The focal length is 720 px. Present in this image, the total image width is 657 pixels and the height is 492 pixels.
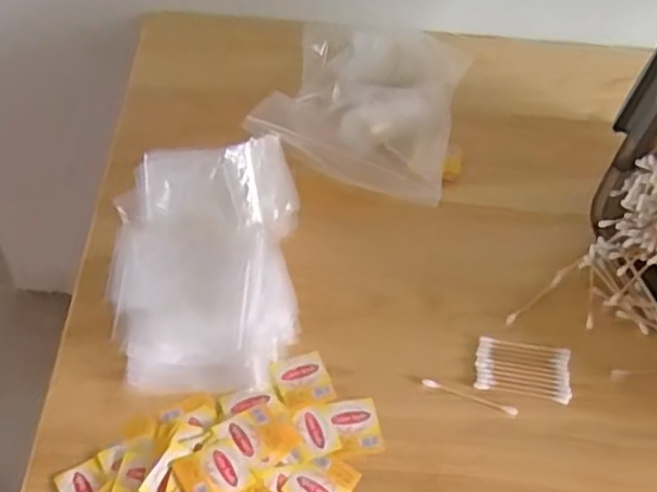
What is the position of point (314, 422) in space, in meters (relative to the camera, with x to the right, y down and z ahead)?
(-0.010, 0.126, 0.511)

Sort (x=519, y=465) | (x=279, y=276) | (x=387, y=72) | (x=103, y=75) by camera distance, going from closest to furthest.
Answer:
(x=519, y=465) → (x=279, y=276) → (x=387, y=72) → (x=103, y=75)

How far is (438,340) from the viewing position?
566mm

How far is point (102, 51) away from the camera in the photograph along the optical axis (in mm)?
893

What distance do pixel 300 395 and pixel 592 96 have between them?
0.469m

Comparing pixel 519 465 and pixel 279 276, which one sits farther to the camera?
pixel 279 276

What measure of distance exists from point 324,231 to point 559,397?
9.09 inches

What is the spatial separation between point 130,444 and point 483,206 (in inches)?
14.03

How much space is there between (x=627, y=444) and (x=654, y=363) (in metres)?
0.084

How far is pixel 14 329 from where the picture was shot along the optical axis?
110.2 centimetres

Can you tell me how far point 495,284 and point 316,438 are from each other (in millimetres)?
204

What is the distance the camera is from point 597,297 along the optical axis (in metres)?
0.598

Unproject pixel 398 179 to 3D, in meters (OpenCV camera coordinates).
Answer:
(0.063, -0.060, 0.650)

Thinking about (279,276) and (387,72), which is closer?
(279,276)

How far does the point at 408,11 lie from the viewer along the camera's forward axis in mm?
840

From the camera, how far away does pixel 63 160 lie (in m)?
0.978

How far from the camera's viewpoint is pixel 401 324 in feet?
1.879

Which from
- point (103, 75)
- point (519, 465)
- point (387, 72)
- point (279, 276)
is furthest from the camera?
point (103, 75)

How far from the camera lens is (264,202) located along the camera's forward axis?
22.93 inches

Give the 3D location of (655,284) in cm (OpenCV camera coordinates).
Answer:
(27.4, 3.2, 59.7)

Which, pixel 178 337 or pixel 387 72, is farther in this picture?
pixel 387 72

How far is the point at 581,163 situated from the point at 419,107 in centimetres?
16.4

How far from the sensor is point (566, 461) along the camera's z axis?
50.4 centimetres
